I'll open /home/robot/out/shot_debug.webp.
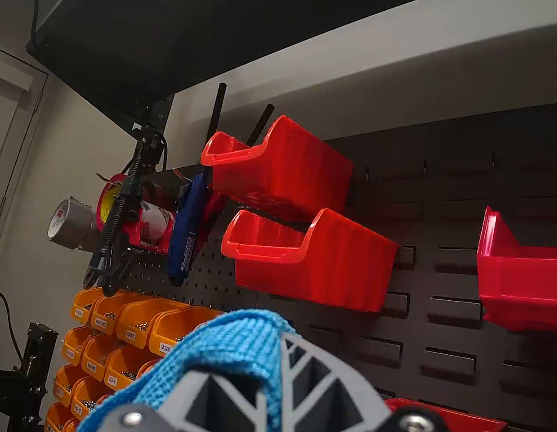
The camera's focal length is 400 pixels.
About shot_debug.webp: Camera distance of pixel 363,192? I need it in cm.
48.4 centimeters

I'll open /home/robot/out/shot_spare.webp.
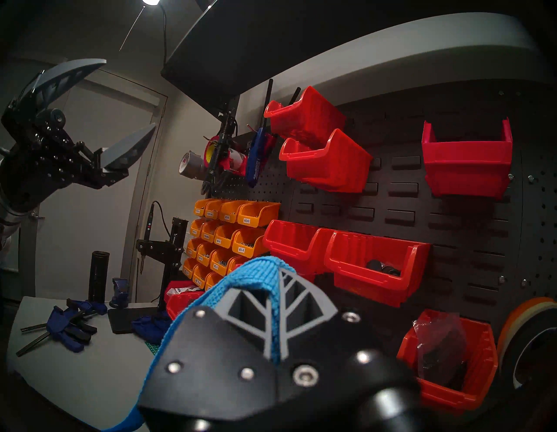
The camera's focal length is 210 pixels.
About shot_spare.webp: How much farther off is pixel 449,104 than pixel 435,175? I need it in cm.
8.1 centimeters

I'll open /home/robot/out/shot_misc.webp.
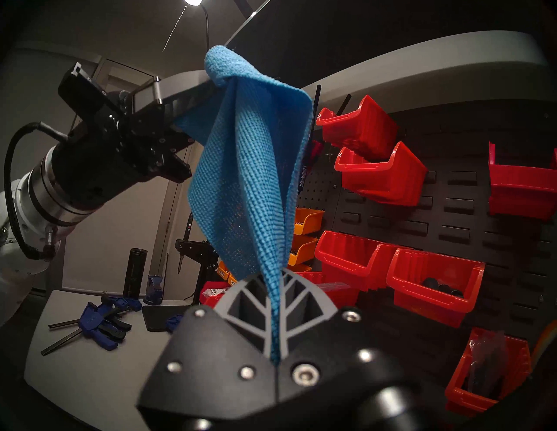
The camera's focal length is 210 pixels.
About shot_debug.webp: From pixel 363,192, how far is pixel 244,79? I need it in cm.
58.0 centimeters

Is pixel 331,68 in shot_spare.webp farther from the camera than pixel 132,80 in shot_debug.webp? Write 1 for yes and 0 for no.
0

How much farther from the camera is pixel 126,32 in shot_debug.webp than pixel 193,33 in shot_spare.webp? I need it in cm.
15.8 centimeters

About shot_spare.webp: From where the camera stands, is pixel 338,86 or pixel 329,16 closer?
pixel 329,16

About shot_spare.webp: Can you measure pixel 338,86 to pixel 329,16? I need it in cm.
24.6 centimeters

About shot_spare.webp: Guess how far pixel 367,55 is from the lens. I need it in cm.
57.9 centimeters

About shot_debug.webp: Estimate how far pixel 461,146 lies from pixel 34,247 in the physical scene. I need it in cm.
172.8 centimeters

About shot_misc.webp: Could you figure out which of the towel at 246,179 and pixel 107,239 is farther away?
pixel 107,239

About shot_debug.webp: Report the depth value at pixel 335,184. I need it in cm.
47.2 centimeters

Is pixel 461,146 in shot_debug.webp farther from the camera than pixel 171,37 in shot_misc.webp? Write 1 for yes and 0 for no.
0

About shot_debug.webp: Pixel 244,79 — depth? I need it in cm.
94.6 centimeters

